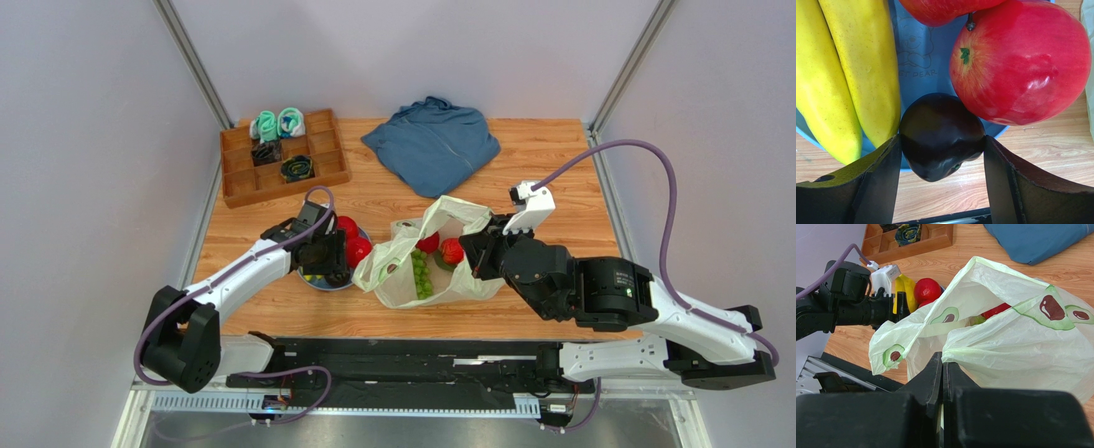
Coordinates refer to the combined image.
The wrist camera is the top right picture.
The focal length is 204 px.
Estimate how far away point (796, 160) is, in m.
0.183
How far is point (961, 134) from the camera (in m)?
0.131
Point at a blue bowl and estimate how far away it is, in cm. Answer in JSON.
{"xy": [929, 70], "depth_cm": 16.4}
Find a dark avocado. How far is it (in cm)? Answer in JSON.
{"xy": [938, 125], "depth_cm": 13.1}
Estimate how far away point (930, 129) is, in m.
0.131
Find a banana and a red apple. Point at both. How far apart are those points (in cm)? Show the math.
Banana: pixel (868, 75), depth ≈ 12.4 cm
Red apple: pixel (1023, 61), depth ≈ 9.8 cm
Offset across the image ≈ 8.5 cm
Depth offset = 12.4 - 9.8 = 2.6 cm
Straight-line distance = sqrt(offset across the image^2 + depth offset^2) = sqrt(8.5^2 + 2.6^2) = 8.9 cm
